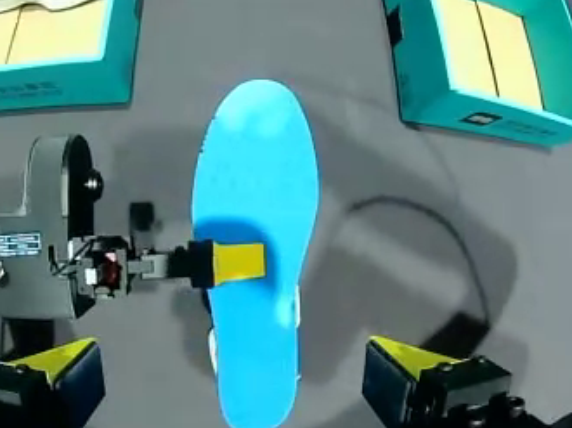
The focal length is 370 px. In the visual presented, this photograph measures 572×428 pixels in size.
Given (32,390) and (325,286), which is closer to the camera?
(32,390)

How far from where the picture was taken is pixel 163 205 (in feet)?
1.52

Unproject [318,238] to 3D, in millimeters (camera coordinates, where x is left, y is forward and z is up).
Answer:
(-44, 500, -33)

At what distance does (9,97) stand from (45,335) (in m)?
0.34

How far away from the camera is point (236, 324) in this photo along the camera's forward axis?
237 mm

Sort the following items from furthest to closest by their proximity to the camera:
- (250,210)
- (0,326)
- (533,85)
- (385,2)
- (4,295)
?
(533,85) → (385,2) → (0,326) → (250,210) → (4,295)

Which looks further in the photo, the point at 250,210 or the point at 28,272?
the point at 250,210

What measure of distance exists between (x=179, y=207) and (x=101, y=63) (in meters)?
0.21

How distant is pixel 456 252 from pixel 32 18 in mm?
780

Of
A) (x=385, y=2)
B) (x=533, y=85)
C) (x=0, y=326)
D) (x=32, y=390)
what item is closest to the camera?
(x=32, y=390)

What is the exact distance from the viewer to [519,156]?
0.58m

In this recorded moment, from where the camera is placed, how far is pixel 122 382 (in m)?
0.44

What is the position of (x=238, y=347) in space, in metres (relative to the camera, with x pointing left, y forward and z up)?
(0.031, 0.238, -0.091)

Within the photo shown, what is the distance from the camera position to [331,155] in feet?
1.67

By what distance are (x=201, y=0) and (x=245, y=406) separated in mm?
534

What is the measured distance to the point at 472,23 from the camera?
0.56m

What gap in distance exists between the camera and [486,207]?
1.825 feet

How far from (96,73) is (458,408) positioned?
0.43 meters

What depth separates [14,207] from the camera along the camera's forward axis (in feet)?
1.38

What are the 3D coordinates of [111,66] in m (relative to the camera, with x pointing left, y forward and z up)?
(0.191, 0.357, 0.168)

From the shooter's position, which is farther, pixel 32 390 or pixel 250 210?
pixel 250 210

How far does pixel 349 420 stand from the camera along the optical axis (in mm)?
500

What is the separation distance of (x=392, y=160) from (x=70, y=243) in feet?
1.51
